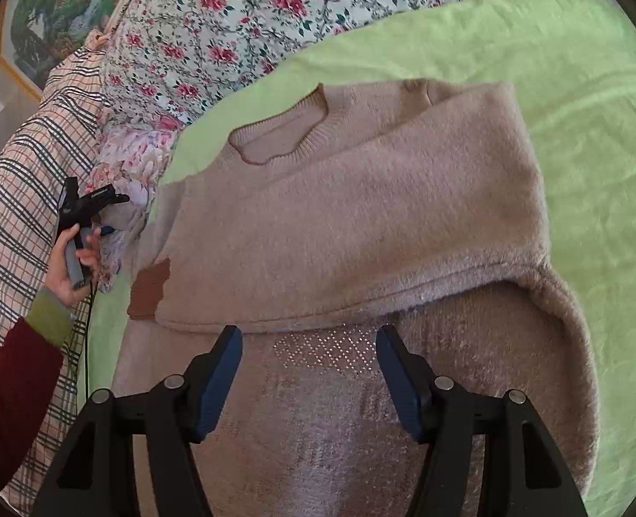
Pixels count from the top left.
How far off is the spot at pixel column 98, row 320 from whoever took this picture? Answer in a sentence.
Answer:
The spot at pixel column 98, row 320 sits about 16.2 in away.
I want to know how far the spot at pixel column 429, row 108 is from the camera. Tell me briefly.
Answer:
Somewhere near 7.1 in.
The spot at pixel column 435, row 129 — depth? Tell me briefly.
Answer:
Around 6.9 in.
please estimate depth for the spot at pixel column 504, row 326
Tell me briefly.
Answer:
Roughly 4.1 in from the viewpoint.
